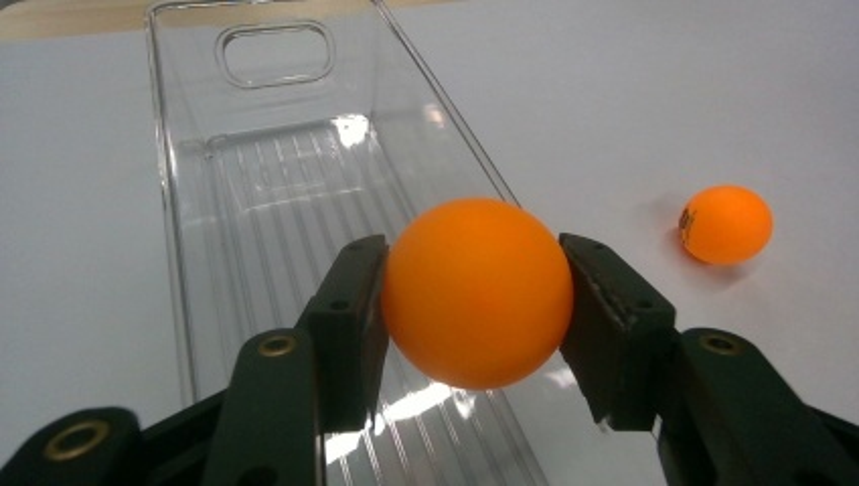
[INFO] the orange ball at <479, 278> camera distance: 80 millimeters
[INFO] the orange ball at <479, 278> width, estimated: 37 millimeters
